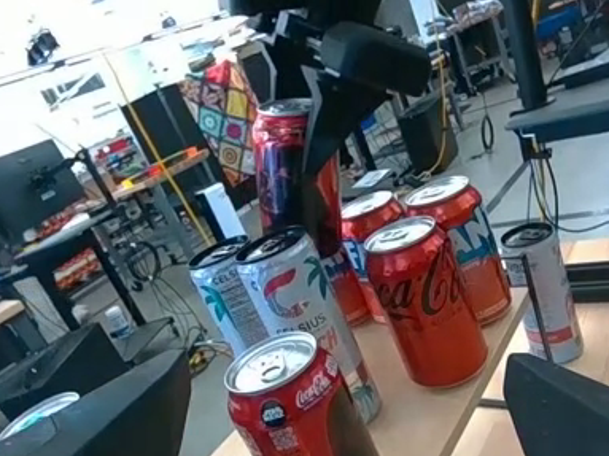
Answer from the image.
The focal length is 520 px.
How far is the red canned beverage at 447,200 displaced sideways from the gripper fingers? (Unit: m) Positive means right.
0.105
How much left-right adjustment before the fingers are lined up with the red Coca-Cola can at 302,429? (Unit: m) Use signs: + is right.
-0.010
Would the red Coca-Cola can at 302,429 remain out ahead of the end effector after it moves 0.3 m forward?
Nope
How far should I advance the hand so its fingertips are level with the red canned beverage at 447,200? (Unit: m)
0.314
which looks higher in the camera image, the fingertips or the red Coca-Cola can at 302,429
The fingertips
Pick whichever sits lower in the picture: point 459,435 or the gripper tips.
Point 459,435
